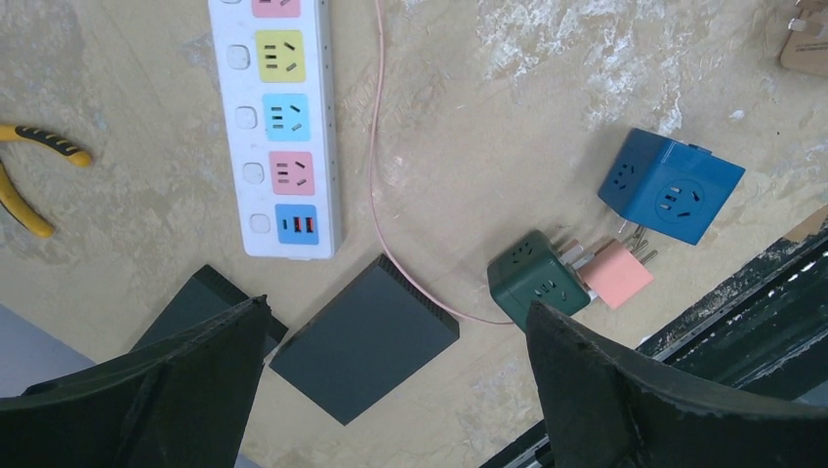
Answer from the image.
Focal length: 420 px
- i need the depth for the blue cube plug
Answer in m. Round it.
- 0.28 m
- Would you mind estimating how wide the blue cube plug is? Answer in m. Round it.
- 0.08 m
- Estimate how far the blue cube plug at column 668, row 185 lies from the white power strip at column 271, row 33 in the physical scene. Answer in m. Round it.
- 0.29 m
